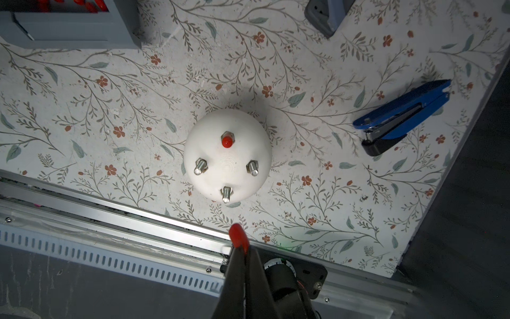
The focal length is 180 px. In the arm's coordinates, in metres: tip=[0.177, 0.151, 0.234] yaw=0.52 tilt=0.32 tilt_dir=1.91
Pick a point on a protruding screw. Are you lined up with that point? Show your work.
Protruding screw: at (200, 167)
Going straight down, the gripper lands at: (242, 188)
Error right in the picture ~ -0.043 m
Error up in the picture ~ 0.026 m
Picture right, in the arm's axes = (cos(yaw), sin(yaw)) = (cos(0.52), sin(0.52)) = (0.868, 0.497)
Picture up, in the arm's axes = (-sin(yaw), cos(yaw)) = (-0.497, 0.868)
Move = error right * picture right + error up * picture up = -0.043 * (0.868, 0.497) + 0.026 * (-0.497, 0.868) = (-0.050, 0.001) m
Target = tip + move = (0.177, 0.151) + (-0.050, 0.001) = (0.127, 0.152) m
Distance to move = sqrt((-0.050)**2 + 0.001**2) = 0.050 m
Lined up (within 0.02 m)? 0.050 >= 0.02, so no
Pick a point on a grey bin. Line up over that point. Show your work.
Grey bin: at (57, 30)
Going straight down, the gripper lands at: (242, 188)
Error right in the picture ~ -0.224 m
Error up in the picture ~ 0.171 m
Picture right, in the arm's axes = (cos(yaw), sin(yaw)) = (cos(0.52), sin(0.52)) = (0.868, 0.497)
Picture up, in the arm's axes = (-sin(yaw), cos(yaw)) = (-0.497, 0.868)
Move = error right * picture right + error up * picture up = -0.224 * (0.868, 0.497) + 0.171 * (-0.497, 0.868) = (-0.279, 0.037) m
Target = tip + move = (0.177, 0.151) + (-0.279, 0.037) = (-0.102, 0.188) m
Distance to move = sqrt((-0.279)**2 + 0.037**2) = 0.281 m
Already lined up (within 0.02 m)? 0.281 >= 0.02, so no
